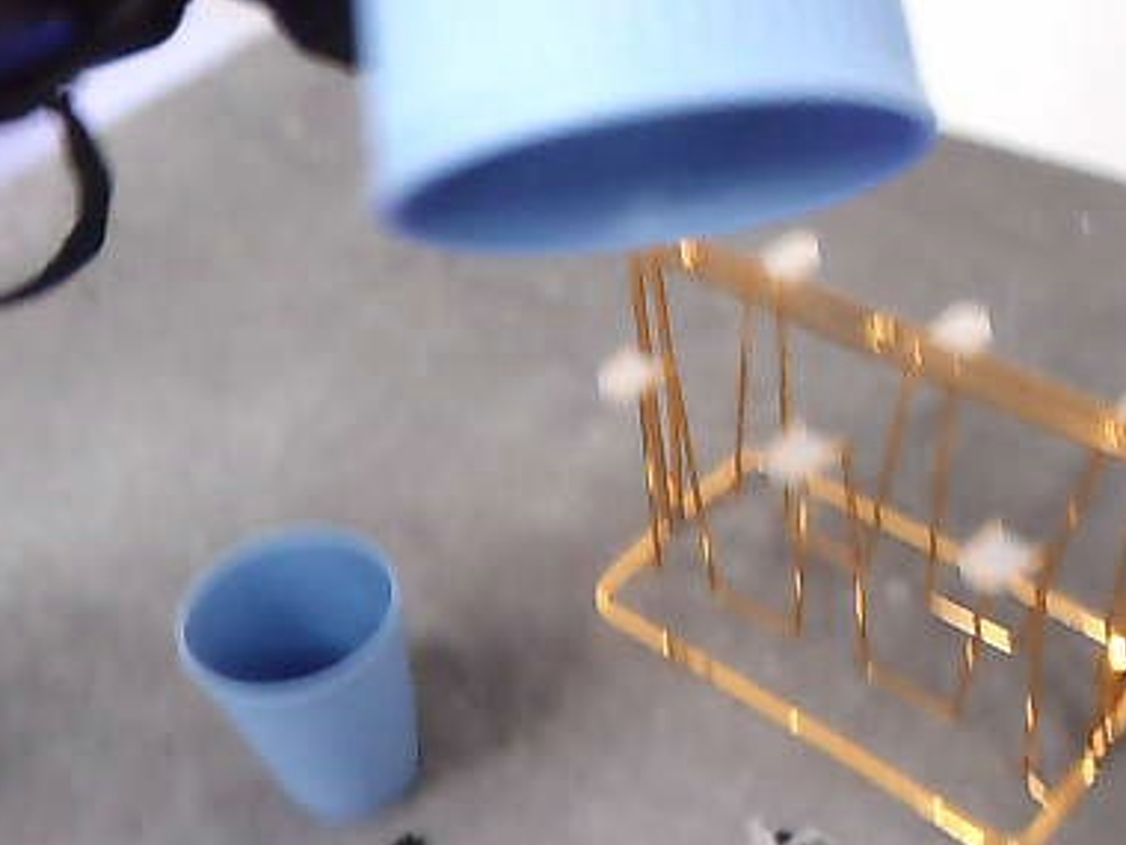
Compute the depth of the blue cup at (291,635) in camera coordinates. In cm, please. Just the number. 55.4
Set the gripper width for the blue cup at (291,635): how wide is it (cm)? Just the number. 7.3
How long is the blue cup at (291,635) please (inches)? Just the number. 4.7
